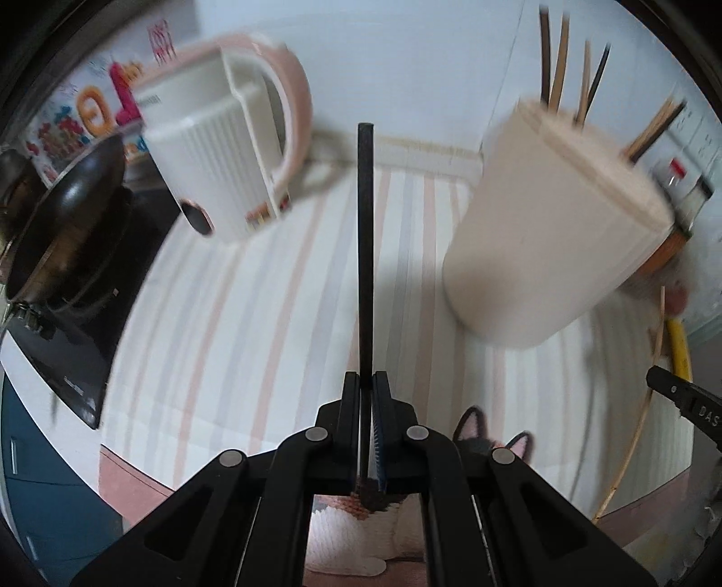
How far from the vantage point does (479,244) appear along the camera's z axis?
204mm

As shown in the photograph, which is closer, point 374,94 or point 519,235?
point 519,235

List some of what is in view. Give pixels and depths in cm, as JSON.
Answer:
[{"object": "utensil holder", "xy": [555, 226], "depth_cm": 13.4}, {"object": "kettle", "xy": [226, 154], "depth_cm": 22.6}, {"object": "counter", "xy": [271, 316], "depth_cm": 28.0}]

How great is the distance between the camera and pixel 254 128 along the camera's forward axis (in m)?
0.22

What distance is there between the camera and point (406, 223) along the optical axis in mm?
338

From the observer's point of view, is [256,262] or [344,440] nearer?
[344,440]

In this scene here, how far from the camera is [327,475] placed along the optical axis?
0.06 m

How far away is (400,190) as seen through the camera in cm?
36.7

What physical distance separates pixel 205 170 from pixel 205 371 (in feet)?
0.69

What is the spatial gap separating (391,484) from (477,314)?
21.5 cm

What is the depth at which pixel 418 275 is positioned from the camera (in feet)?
1.00

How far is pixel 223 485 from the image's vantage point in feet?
0.16

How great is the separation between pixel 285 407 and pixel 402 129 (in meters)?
0.38

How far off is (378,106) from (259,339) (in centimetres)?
33.0

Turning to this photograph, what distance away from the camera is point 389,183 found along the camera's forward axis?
0.37 m

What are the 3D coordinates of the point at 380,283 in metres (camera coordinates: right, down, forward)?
(0.019, -0.024, 0.298)

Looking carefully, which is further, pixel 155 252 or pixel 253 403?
pixel 155 252

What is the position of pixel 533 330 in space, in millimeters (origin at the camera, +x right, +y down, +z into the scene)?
(160, 22, 222)
